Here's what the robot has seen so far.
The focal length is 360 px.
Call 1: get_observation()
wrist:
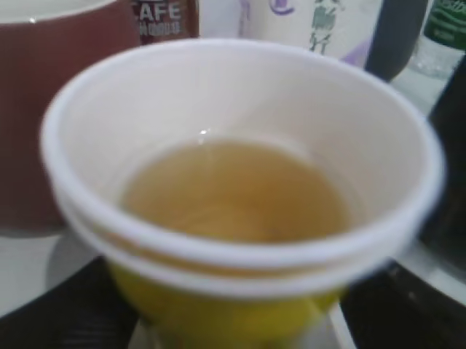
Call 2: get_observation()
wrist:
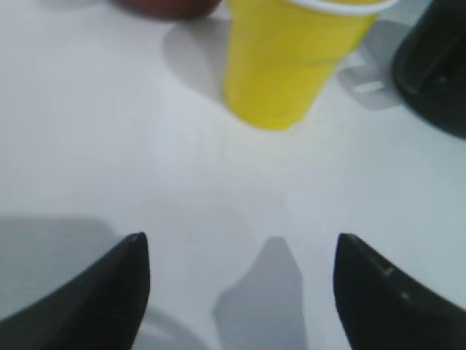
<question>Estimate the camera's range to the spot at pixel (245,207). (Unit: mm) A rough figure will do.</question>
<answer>156 millimetres.</answer>
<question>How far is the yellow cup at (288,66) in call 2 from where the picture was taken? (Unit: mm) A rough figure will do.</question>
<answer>148 millimetres.</answer>
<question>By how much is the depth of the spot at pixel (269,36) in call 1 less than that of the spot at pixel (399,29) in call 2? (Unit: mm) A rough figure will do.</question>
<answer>124 millimetres.</answer>
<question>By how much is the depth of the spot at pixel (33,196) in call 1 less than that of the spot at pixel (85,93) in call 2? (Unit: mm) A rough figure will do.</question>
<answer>49 millimetres.</answer>
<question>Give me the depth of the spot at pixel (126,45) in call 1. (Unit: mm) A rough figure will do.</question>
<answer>127 millimetres.</answer>
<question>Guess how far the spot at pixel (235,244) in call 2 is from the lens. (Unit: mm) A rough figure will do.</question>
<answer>145 millimetres.</answer>
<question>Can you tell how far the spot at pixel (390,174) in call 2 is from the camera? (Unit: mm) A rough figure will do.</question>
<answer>184 millimetres.</answer>
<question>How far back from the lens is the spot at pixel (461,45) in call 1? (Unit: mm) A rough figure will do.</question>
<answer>277 millimetres.</answer>
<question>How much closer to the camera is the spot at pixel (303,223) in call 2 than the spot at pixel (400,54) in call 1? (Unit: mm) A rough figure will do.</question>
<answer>100 millimetres.</answer>
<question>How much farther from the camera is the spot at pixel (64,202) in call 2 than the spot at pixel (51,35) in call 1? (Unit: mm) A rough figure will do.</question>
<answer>40 millimetres.</answer>
